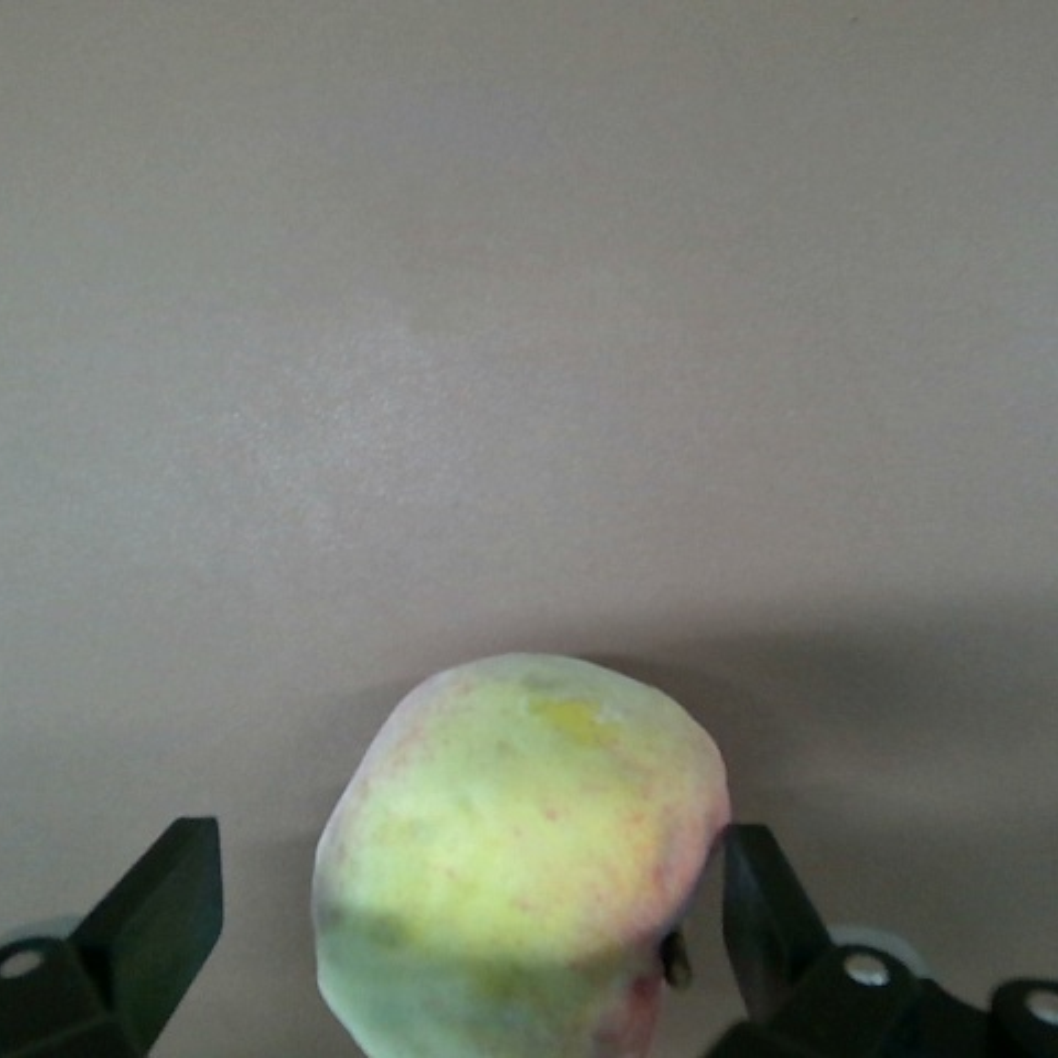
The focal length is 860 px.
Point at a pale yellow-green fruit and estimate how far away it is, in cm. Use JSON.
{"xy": [521, 832], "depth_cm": 12.0}
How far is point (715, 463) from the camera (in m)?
0.190
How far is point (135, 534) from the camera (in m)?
0.200
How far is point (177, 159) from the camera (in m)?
0.201
